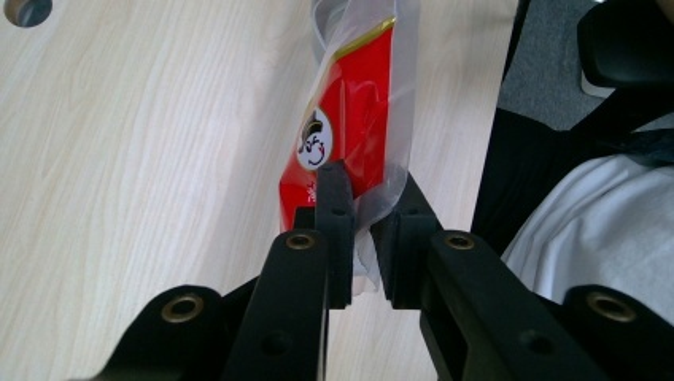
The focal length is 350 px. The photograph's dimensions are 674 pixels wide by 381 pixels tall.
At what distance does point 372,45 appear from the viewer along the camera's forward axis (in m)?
0.105

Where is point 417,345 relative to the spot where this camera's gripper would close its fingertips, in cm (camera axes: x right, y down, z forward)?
(6.9, 14.4, 22.2)

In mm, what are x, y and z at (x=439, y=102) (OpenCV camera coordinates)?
(111, -96, 374)

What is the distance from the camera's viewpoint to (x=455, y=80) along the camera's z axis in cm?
37.9

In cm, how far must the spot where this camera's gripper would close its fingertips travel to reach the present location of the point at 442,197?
26.5

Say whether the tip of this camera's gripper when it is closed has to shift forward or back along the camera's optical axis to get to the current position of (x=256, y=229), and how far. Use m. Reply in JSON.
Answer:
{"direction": "forward", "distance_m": 0.231}

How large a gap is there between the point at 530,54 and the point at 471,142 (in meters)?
0.916

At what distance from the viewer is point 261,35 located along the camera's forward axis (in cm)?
37.5

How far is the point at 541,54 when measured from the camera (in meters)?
1.073

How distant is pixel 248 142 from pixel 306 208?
0.274m

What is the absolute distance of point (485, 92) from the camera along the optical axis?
37.9 centimetres

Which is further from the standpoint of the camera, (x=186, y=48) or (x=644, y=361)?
(x=186, y=48)

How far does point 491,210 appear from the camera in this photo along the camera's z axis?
17.19 inches

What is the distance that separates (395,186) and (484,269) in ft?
0.111

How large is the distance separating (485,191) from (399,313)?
20.1 centimetres

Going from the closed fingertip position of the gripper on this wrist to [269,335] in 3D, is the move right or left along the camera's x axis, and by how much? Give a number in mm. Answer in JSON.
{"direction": "left", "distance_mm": 20}

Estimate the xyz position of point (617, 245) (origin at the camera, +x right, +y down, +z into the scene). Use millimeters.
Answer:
(261, 51, 319)

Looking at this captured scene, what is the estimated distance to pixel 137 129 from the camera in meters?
0.352

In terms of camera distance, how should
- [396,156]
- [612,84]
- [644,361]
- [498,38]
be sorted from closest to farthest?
[644,361]
[396,156]
[612,84]
[498,38]

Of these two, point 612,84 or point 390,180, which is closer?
point 390,180

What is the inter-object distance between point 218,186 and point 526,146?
0.383 m

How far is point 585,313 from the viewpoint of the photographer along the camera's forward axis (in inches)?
2.31

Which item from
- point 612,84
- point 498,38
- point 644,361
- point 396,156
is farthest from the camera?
point 498,38

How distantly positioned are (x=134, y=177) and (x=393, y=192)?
0.334m

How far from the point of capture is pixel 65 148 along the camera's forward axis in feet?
1.134

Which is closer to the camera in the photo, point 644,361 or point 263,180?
point 644,361

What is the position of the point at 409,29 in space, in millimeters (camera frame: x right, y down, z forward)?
(20, -46, 97)
